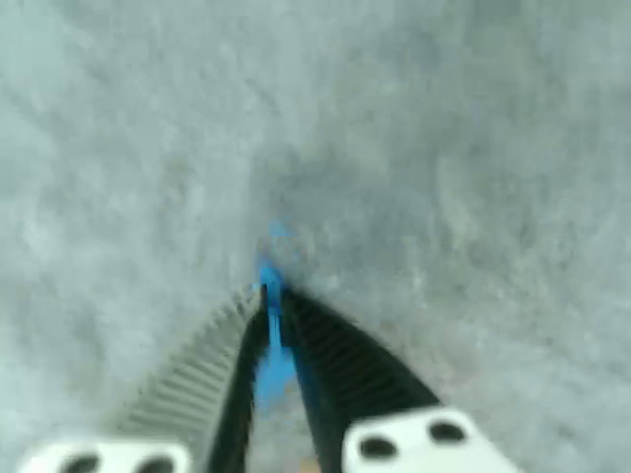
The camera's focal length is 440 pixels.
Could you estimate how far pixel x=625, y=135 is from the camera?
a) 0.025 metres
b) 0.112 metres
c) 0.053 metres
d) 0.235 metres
b) 0.112 metres

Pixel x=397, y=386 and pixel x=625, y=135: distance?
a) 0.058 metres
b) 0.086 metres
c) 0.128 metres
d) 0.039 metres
b) 0.086 metres

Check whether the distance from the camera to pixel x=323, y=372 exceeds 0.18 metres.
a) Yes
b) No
b) No

